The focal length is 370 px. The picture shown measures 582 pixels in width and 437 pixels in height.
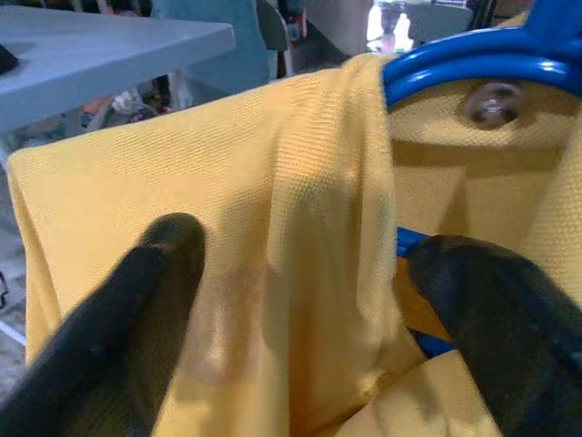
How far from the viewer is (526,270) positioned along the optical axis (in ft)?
0.233

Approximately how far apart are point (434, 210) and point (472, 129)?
0.103 ft

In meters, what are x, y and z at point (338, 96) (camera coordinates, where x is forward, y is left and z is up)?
(0.096, -0.012, 0.031)

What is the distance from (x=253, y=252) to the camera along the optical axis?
0.390 ft

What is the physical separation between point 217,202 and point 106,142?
5.2 centimetres

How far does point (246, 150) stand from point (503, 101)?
0.238 ft

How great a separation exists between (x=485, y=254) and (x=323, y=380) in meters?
0.088

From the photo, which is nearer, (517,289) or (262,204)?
(517,289)

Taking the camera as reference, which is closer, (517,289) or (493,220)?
(517,289)

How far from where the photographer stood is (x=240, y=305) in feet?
0.411

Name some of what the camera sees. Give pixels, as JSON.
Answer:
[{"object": "blue hanger", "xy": [483, 64]}]

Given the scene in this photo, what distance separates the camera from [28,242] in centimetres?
16.3

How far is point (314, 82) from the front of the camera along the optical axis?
106mm

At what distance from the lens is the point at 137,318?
0.062 meters

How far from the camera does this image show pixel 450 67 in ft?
0.303

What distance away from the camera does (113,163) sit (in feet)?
0.441

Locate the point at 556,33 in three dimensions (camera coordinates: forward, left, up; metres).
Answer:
(0.083, -0.060, 0.042)
